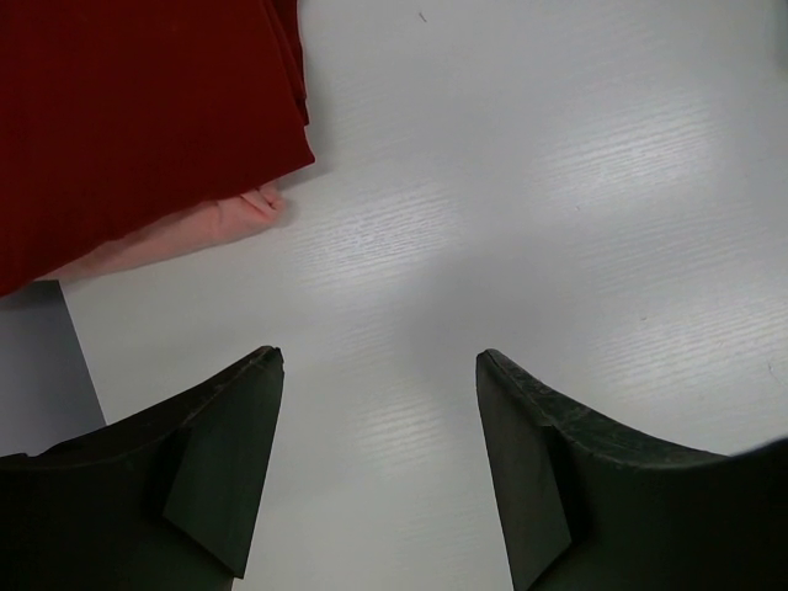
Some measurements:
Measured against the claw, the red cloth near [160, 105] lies left.
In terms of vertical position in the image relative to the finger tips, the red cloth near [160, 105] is further up.
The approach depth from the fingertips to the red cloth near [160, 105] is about 152mm.
